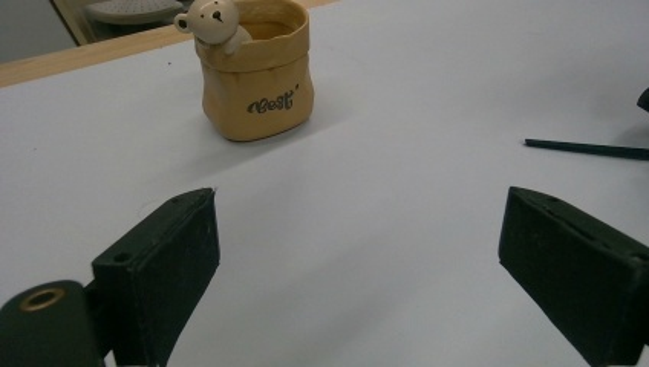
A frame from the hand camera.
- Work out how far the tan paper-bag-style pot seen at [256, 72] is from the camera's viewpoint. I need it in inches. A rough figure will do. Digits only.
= 8
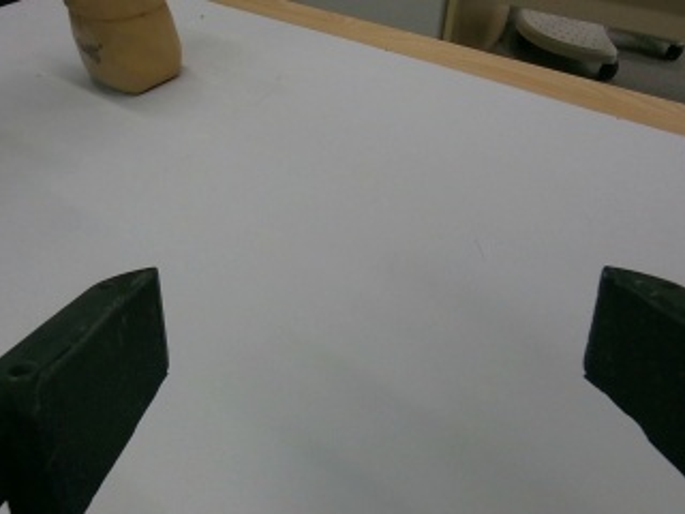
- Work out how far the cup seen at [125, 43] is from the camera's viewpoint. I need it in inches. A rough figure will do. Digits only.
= 13
